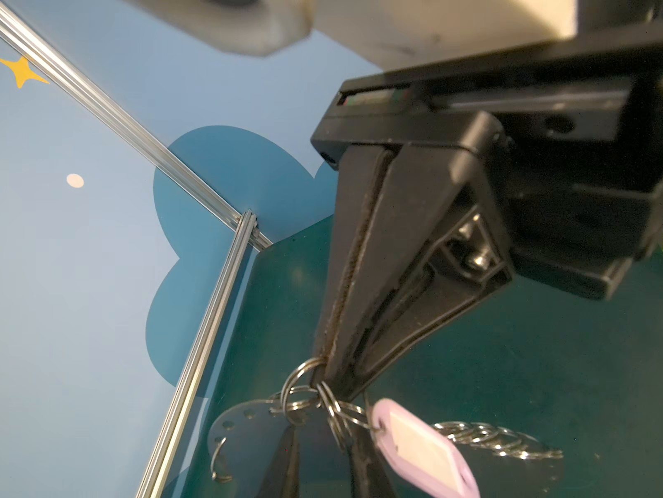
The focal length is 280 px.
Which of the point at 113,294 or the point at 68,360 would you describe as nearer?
the point at 68,360

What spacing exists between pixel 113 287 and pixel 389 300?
573mm

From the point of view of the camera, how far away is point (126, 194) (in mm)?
551

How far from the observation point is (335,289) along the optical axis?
0.09 meters

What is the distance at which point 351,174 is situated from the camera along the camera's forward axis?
96 millimetres

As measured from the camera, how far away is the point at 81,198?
485 millimetres

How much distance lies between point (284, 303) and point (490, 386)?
408 mm

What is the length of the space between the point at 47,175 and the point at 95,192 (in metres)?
0.06

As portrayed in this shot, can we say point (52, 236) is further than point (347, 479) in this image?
Yes

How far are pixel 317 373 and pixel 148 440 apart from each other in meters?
0.56

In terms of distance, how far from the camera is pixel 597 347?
27.1cm

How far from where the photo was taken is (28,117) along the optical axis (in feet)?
1.51

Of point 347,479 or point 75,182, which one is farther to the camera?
point 75,182

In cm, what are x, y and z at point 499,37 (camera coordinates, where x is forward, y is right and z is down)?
(7.1, 3.9, -4.5)

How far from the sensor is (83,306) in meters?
0.44

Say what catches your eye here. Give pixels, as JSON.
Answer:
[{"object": "keyring", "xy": [425, 452]}]

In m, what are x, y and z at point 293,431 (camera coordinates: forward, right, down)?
(0.081, -0.012, 0.052)

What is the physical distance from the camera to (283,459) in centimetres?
6.9
